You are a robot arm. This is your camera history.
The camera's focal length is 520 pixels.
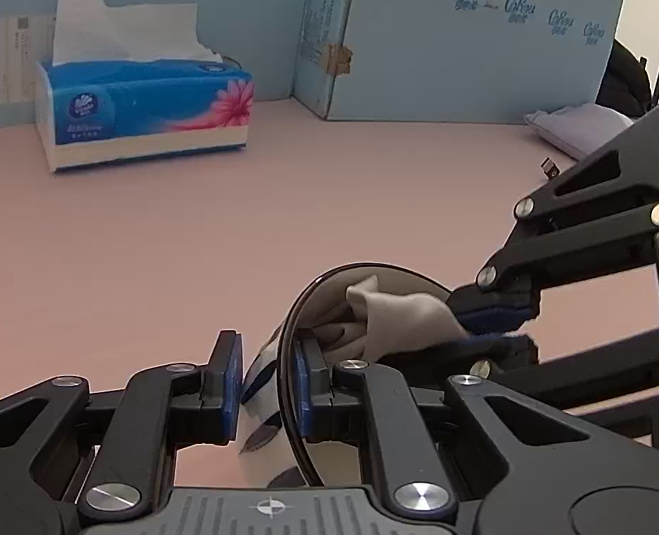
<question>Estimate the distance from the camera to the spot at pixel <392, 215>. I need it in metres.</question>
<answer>Approx. 0.375 m.</answer>
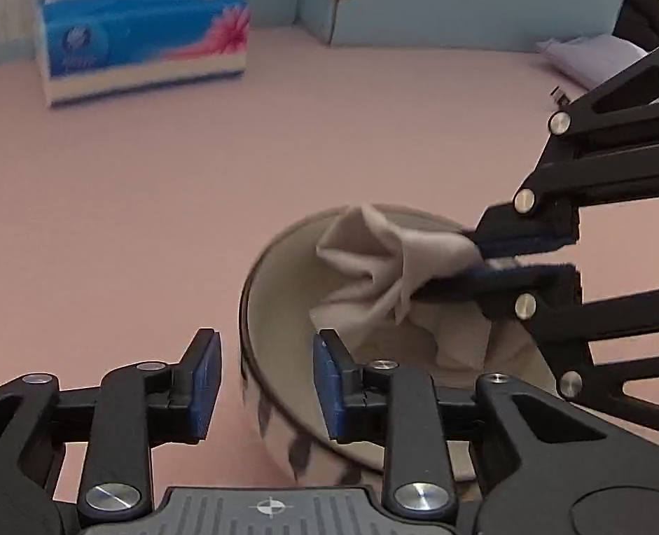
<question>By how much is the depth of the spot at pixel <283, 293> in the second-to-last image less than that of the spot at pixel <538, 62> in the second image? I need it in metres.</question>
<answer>0.294 m.</answer>
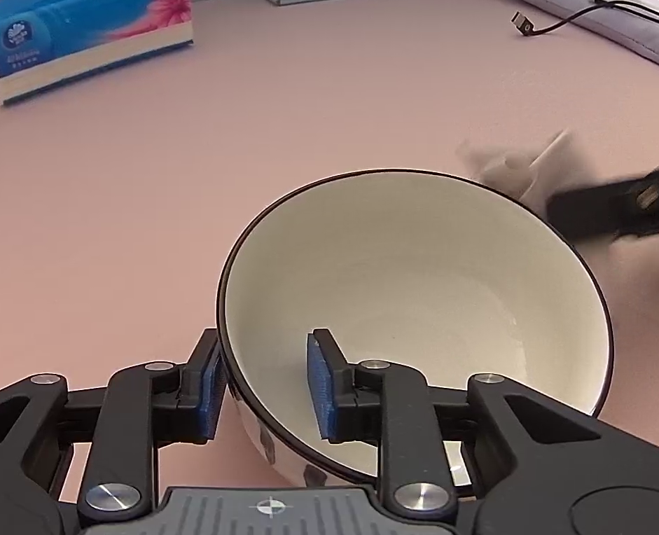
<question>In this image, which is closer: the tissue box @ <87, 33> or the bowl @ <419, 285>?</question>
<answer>The bowl.</answer>
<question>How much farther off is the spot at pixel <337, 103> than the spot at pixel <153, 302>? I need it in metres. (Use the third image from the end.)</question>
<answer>Approx. 0.244 m.</answer>
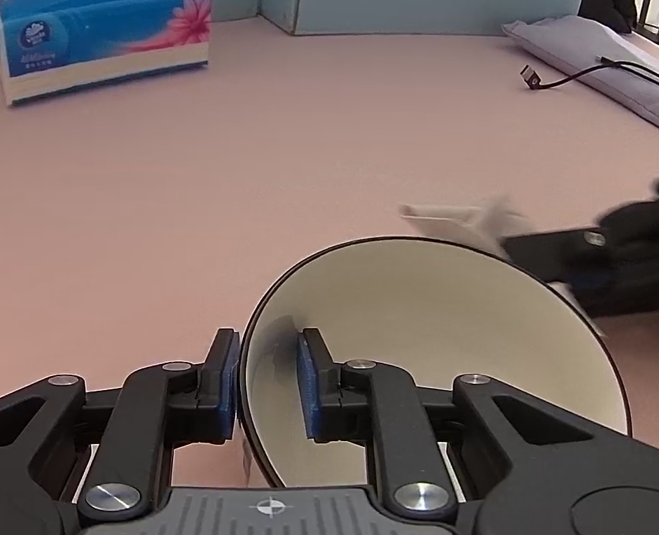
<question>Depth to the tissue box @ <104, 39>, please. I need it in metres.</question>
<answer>Approx. 0.344 m.</answer>
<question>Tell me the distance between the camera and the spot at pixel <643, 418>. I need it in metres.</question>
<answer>Approx. 0.226 m.</answer>
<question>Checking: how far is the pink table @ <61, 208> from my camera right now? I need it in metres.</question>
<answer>Approx. 0.264 m.</answer>
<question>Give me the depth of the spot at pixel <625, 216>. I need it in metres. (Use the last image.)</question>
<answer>Approx. 0.205 m.</answer>
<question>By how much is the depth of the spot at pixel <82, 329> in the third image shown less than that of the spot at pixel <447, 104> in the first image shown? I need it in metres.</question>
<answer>0.354 m.</answer>
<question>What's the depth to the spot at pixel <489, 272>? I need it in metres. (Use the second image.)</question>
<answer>Approx. 0.162 m.</answer>
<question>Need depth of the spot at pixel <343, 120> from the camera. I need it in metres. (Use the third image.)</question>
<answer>Approx. 0.349 m.</answer>
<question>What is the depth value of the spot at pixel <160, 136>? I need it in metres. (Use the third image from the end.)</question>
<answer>Approx. 0.312 m.</answer>
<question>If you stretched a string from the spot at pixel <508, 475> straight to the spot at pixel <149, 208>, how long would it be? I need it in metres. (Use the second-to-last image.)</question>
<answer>Approx. 0.240 m.</answer>
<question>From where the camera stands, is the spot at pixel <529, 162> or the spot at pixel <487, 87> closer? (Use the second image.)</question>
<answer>The spot at pixel <529, 162>.</answer>
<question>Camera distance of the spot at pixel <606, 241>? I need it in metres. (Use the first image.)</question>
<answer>Approx. 0.144 m.</answer>
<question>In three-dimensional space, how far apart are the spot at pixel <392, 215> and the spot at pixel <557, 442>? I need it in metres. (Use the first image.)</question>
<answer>Approx. 0.300 m.</answer>
